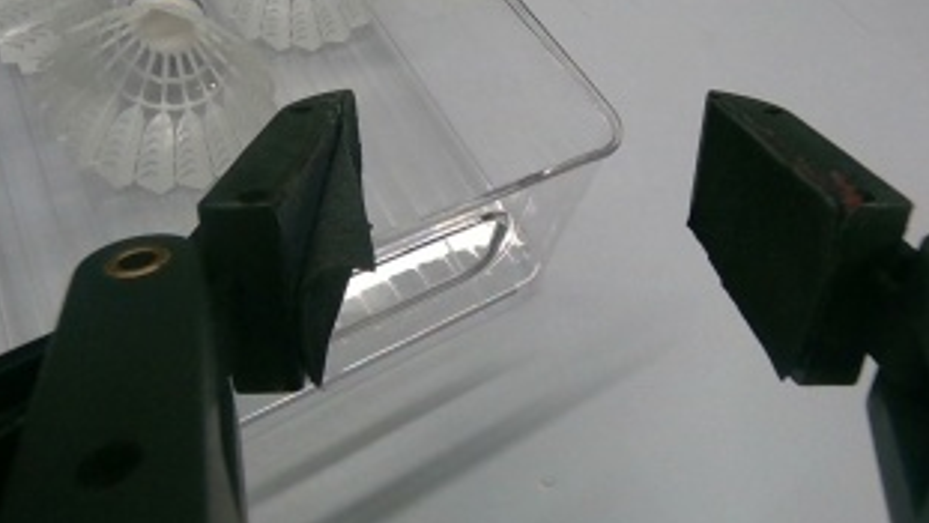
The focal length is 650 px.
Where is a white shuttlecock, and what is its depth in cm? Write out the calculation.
Location: (153, 88)
Edge pixels: (83, 167), (219, 24)
Span in the image = √((219 - 83)² + (167 - 24)²) = 197 px
Physical span ≈ 6.6 cm
Depth = focal length · physical span / span in the image = 650 · 6.6 / 197 = 21.8 cm
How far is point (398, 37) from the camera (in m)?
0.273
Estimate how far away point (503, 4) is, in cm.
29.8
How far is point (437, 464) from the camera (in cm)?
17.7
